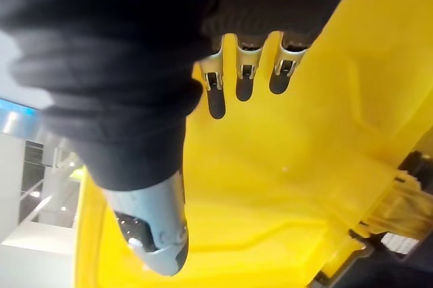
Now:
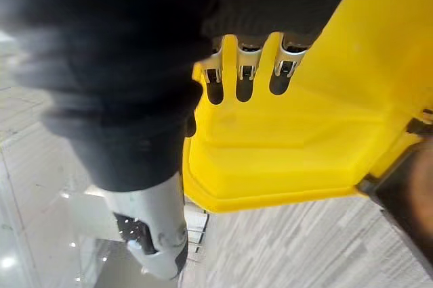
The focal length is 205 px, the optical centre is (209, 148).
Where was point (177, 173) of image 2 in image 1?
on the gripper
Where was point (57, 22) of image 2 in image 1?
on the gripper
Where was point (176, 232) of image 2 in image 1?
on the gripper
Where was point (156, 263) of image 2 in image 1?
on the gripper
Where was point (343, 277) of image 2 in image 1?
out of view
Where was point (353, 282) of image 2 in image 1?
out of view
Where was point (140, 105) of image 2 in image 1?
on the gripper
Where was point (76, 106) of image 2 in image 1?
on the gripper
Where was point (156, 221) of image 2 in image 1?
on the gripper
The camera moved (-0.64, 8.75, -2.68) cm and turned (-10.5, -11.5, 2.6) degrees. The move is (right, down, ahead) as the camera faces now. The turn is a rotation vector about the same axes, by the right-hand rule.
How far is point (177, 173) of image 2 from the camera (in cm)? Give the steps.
Match in image 1: it moves with the camera, so can't triangulate
Depth ≈ 6.9 cm
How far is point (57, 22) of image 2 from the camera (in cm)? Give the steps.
Match in image 1: it moves with the camera, so can't triangulate
Depth ≈ 4.1 cm
